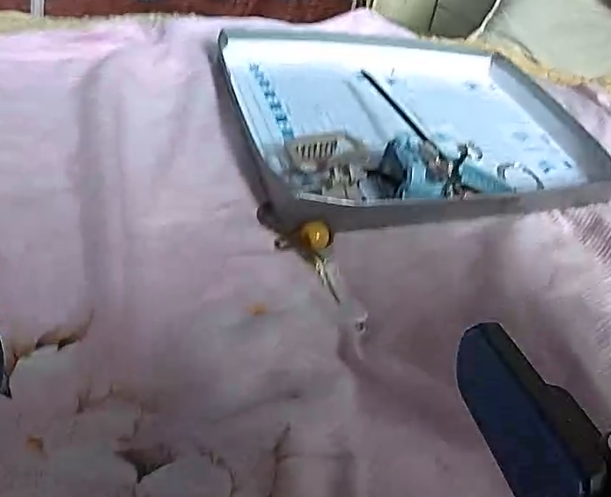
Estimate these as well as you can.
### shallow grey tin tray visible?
yes

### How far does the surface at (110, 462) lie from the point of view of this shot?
0.180 metres or so.

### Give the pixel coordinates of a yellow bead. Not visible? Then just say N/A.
(315, 235)

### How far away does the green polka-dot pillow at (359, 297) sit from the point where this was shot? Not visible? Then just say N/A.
N/A

